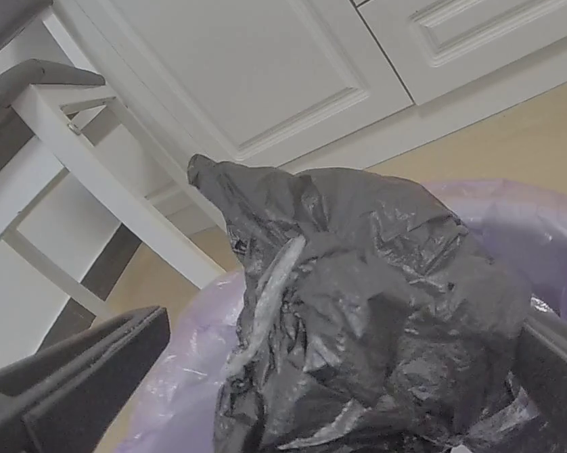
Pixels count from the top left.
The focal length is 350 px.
In camera coordinates, point (x=400, y=131) has a depth of 55.1 centimeters.
The z-distance from the camera to point (x=17, y=21) is 46.2 centimeters.
Along the camera's viewing axis, point (x=462, y=30) is 38.5 centimeters out.
The estimated depth of point (x=341, y=143) from the camera is 60.1 centimeters.
Between point (x=34, y=197) and point (x=352, y=24), the one that lies farther from the camera is point (x=352, y=24).
In camera coordinates, point (x=487, y=54) has a depth of 39.9 centimeters.
The distance separating point (x=341, y=143) and point (x=400, y=131) is roughly 10.7 centimeters.
